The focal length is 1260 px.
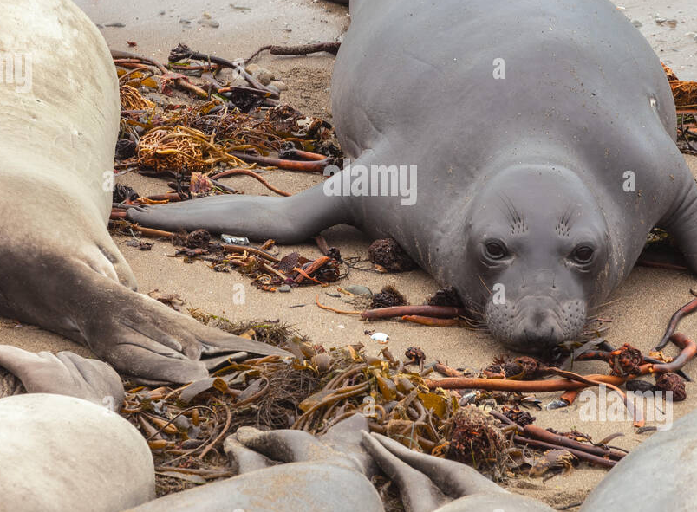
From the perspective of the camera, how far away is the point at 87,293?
418 centimetres

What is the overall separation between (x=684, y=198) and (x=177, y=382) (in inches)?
97.4

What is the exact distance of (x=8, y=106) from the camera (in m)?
4.90

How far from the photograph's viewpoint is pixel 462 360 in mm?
4450

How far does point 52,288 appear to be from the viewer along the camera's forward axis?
13.8 ft

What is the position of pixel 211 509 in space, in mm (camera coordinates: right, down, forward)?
(-288, 533, 2675)

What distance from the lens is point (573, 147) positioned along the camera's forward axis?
507 centimetres

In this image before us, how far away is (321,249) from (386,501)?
2.17 m

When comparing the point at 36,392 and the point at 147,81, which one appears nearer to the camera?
the point at 36,392

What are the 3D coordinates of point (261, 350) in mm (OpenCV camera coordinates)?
(-275, 298, 4007)

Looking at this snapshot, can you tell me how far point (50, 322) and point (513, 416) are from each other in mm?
1562

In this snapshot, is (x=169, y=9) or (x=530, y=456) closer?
(x=530, y=456)

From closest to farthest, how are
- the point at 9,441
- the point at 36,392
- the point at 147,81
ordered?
the point at 9,441 → the point at 36,392 → the point at 147,81

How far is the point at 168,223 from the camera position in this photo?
525 cm

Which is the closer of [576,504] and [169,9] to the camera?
[576,504]

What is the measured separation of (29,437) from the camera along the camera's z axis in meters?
3.00

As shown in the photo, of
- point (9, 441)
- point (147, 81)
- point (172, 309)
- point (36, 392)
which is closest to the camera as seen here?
point (9, 441)

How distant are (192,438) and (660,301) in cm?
222

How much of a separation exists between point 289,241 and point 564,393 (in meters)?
1.56

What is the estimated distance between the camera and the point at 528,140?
506 cm

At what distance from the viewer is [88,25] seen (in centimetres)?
590

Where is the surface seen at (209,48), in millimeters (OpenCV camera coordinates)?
(-813, -1210, 7365)

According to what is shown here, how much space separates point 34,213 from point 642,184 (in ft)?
7.95
